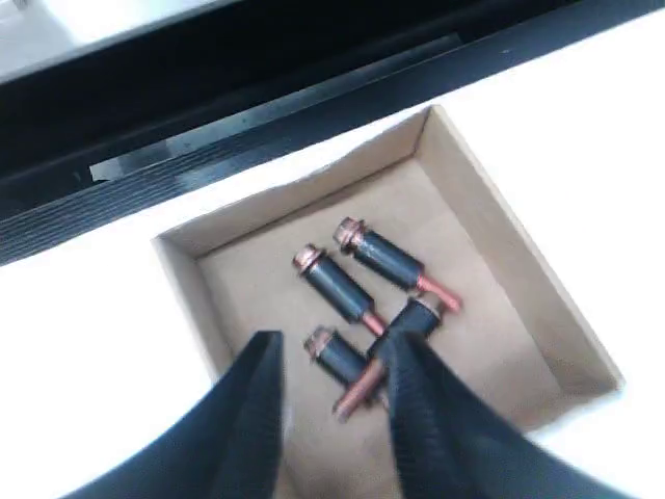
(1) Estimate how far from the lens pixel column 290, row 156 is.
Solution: 25.7 cm
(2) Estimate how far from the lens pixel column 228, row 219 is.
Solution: 22.4 cm
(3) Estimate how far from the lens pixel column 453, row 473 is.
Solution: 6.5 cm
